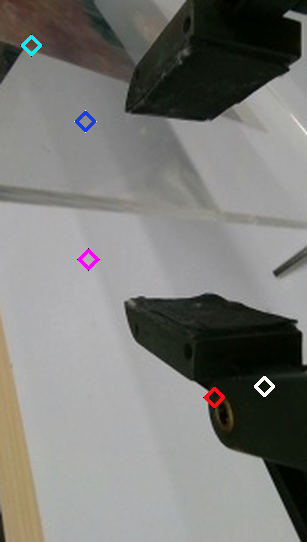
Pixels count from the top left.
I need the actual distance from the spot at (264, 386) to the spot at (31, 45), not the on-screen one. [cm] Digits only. 13.3
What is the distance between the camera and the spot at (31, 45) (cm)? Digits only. 13.1
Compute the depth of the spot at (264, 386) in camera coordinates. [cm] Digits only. 6.3
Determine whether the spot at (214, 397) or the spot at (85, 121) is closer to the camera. spot at (214, 397)
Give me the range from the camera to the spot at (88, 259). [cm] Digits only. 39.2
